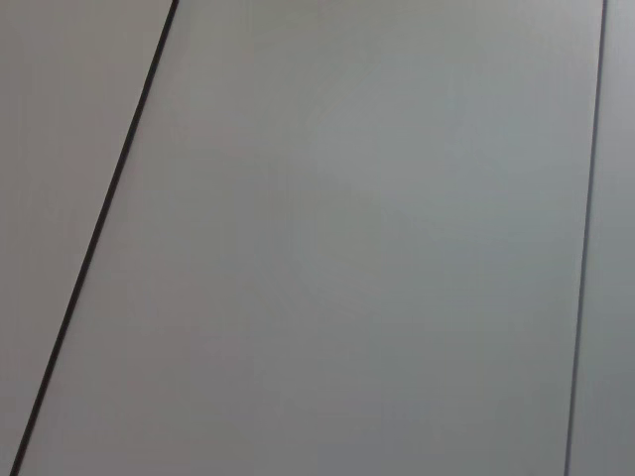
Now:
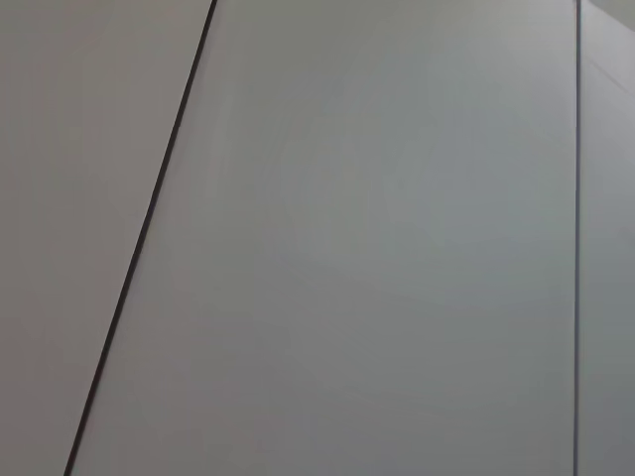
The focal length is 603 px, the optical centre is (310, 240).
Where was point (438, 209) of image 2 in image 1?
[448, 123]
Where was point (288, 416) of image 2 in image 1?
[281, 324]
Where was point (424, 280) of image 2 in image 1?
[429, 196]
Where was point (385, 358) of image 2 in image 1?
[384, 273]
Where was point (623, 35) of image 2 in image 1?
out of view
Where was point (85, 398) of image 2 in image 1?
[71, 293]
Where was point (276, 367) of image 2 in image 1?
[271, 275]
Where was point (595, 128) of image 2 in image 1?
[620, 48]
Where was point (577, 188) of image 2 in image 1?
[596, 111]
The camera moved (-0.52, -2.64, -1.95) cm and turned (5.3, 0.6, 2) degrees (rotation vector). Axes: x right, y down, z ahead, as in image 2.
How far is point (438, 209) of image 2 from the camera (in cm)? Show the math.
Same point in image 1: (448, 123)
Lens distortion: small
Without the rotation = (448, 123) rotated by (-5.3, -0.6, -2) degrees = (436, 176)
Parallax in y = 176 - 209 = -33 px
Pixels from centre = 176 - 240 = -64 px
Depth = (focal length * move down - pixels from centre * move ahead) / parallax = (603 * (-2.64) - (-64) * (-1.95)) / (-33) = (-1591.92 - 124.8) / (-33) = -1716.72 / (-33) = 52.0 cm
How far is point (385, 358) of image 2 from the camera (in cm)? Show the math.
Same point in image 1: (384, 273)
Lens distortion: small
Without the rotation = (384, 273) rotated by (-5.3, -0.6, -2) degrees = (380, 327)
Parallax in y = 327 - 358 = -31 px
Pixels from centre = 327 - 240 = 87 px
Depth = (focal length * move down - pixels from centre * move ahead) / parallax = (603 * (-2.64) - 87 * (-1.95)) / (-31) = (-1591.92 - (-169.65)) / (-31) = -1422.27 / (-31) = 45.9 cm
